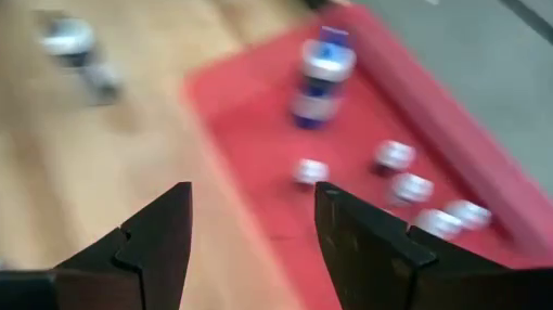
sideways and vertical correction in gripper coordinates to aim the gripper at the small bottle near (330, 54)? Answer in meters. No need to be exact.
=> Go 0.07 m right and 0.02 m up.
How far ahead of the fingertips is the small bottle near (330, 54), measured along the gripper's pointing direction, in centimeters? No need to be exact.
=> Approx. 16 cm.
